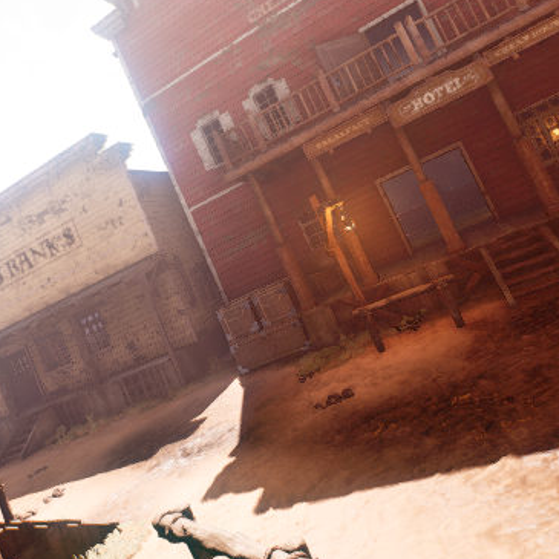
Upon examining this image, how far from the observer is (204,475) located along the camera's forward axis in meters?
7.53

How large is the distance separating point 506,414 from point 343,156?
978 cm

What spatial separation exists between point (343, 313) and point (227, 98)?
7596mm

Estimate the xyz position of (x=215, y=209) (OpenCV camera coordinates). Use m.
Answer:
(-2.12, -2.32, 15.50)

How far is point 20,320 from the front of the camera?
1815cm

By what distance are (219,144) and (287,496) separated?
8.41 meters

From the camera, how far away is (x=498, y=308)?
9.53 meters

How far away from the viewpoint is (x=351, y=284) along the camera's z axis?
36.1 ft

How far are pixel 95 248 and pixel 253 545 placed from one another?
1538cm

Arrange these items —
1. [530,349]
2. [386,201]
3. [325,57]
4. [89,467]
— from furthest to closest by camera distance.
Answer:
[386,201] > [325,57] > [89,467] > [530,349]

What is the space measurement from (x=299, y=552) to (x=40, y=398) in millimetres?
20402

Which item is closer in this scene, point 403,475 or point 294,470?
point 403,475

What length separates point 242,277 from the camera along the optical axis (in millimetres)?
15662

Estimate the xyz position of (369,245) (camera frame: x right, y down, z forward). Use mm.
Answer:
(2521, -1039, 14359)

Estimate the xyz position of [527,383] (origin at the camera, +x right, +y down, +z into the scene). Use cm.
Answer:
(282, 115, 616)

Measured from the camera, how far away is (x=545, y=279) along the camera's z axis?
33.1 ft

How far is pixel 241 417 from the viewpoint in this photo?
31.5ft

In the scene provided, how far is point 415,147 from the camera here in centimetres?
1351

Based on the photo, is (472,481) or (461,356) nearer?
(472,481)

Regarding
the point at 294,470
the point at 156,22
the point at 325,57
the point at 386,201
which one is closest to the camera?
the point at 294,470

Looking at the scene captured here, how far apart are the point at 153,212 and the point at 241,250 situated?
12.2ft

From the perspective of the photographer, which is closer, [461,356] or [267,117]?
[461,356]

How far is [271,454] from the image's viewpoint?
7206 mm
